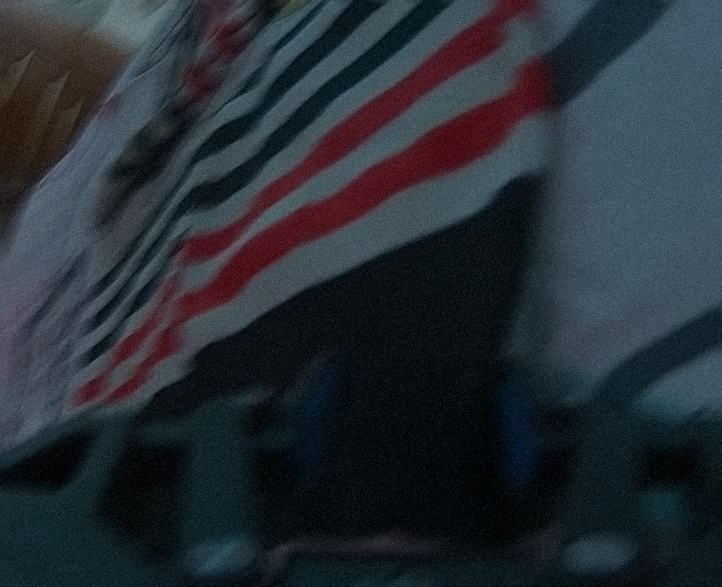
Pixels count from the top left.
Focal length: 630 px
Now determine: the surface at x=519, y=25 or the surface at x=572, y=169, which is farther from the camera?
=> the surface at x=519, y=25
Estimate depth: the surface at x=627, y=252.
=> about 12.3 cm
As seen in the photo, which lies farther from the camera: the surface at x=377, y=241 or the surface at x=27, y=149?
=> the surface at x=27, y=149
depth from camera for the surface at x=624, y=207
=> about 12.6 cm
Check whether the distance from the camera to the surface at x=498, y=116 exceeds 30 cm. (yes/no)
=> no
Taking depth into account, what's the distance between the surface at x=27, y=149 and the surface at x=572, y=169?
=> about 220.2 cm
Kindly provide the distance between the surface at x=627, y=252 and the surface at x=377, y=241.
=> about 8.0 cm
